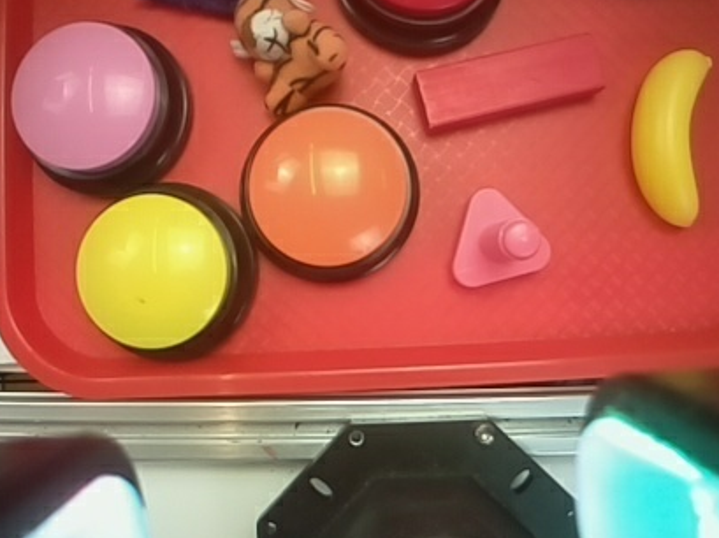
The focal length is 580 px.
**Would a right-to-left scan of this photo reach the yellow banana toy before the red block seen at [487, 87]?**
yes

**A tray lid slides in from the camera's right side. Which is hidden first: the yellow banana toy or the red block seen at [487, 87]?**
the yellow banana toy

